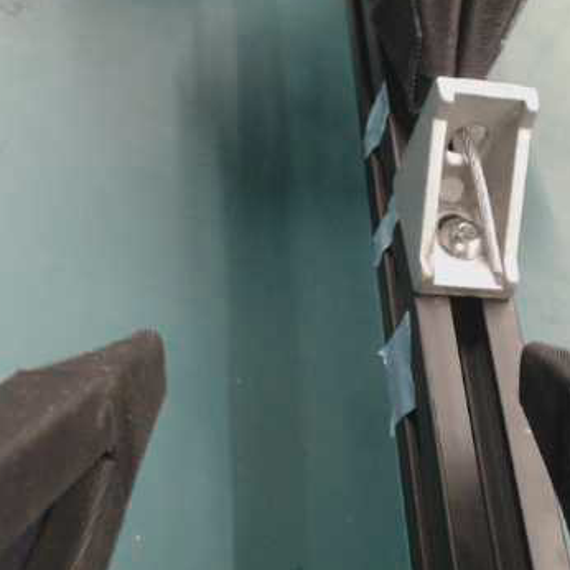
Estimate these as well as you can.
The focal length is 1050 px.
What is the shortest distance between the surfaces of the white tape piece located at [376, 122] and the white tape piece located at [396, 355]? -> 1.9 inches
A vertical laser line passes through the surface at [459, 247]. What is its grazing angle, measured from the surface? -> 81°
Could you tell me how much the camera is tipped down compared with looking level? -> 50°
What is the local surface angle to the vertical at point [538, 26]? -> 90°
